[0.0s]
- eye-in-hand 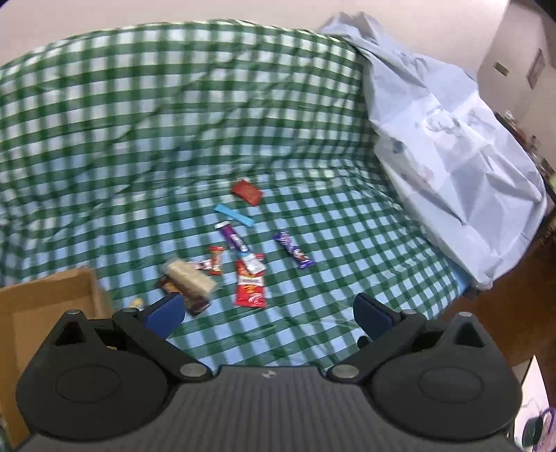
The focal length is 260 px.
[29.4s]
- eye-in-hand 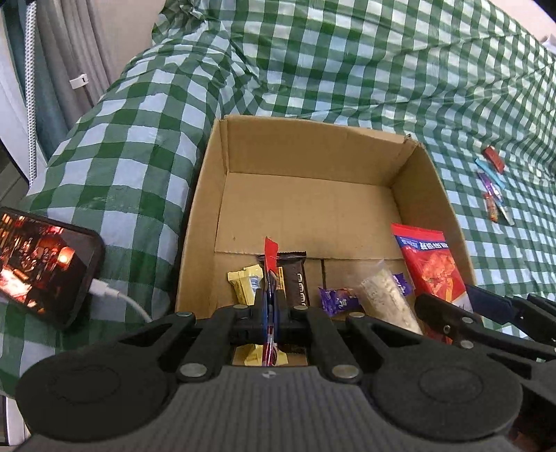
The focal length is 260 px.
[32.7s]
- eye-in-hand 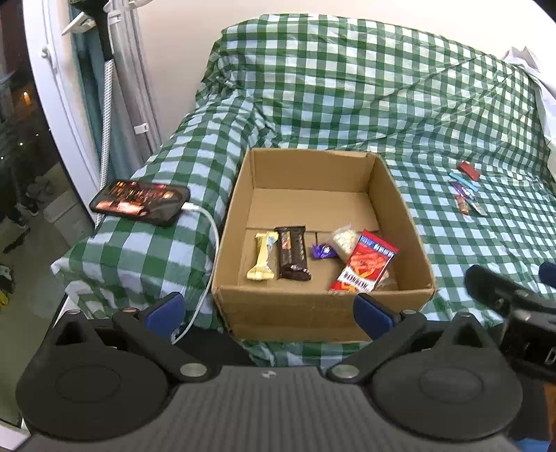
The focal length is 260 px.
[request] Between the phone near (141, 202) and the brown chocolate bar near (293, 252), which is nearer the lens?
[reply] The phone is closer.
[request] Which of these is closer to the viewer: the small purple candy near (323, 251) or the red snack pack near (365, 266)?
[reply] Looks like the red snack pack.
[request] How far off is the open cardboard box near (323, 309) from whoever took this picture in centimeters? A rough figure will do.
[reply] The camera is 29 cm from the open cardboard box near (323, 309).
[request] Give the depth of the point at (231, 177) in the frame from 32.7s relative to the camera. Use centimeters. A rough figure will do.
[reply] Close to 47 cm.
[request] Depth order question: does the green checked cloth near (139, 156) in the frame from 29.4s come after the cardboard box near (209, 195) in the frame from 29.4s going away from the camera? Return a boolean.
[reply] False
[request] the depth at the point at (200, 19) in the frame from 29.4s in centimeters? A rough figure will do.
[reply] Its depth is about 38 cm.
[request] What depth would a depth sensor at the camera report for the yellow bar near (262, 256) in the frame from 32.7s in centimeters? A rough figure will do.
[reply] I'd estimate 40 cm.
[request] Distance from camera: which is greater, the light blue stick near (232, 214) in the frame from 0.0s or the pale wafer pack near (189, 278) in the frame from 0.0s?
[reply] The light blue stick is further away.
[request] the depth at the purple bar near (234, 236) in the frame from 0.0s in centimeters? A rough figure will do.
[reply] The depth is 63 cm.
